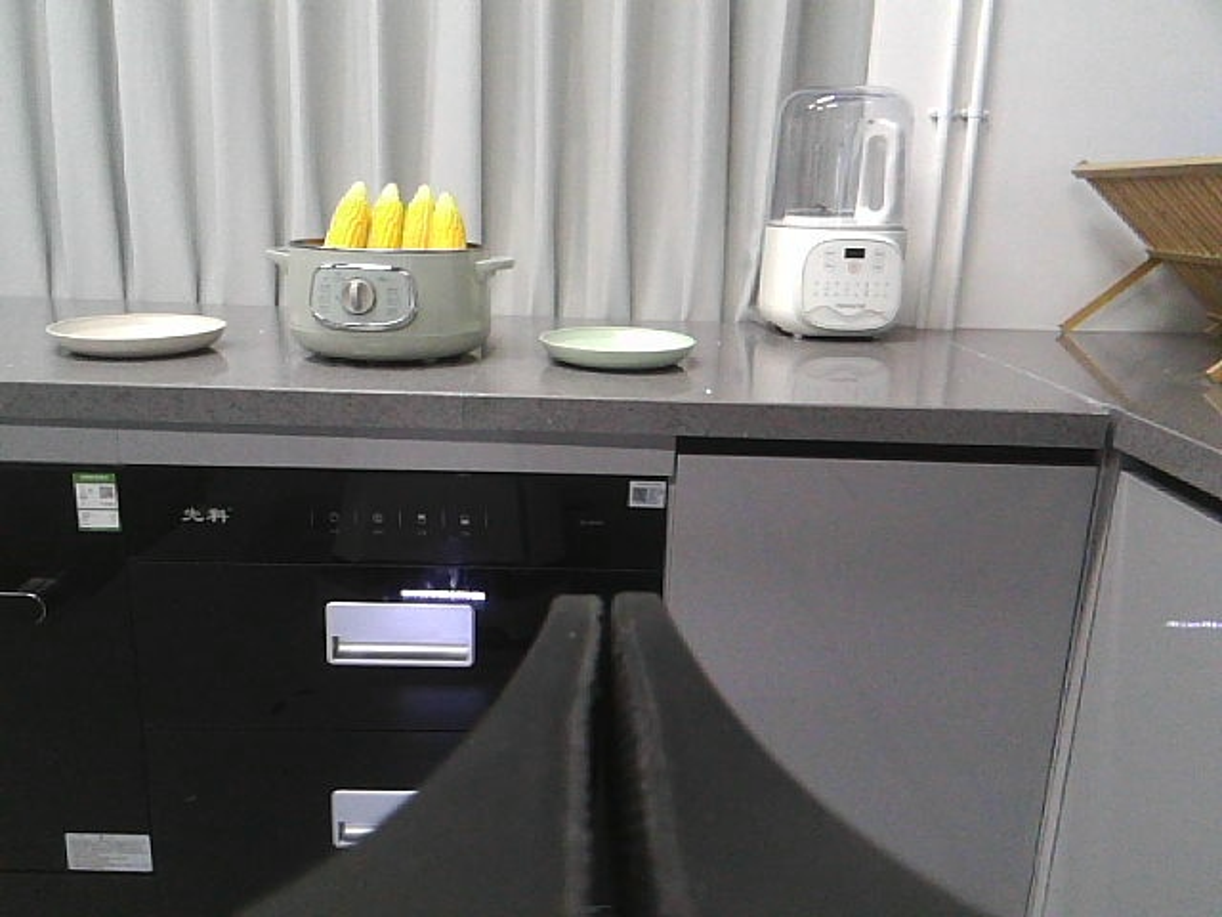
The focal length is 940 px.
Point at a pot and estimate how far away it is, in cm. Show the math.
Location: (358, 304)
Edges: (285, 297), (489, 305)
Apparent span = √((489 - 285)² + (305 - 297)²) = 204 px
True span ≈ 23.9 cm
Depth = focal length · true span / apparent span = 940 · 23.9 / 204 = 110.1 cm
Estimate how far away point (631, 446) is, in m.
1.010
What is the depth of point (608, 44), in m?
1.484
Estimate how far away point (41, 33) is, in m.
1.508
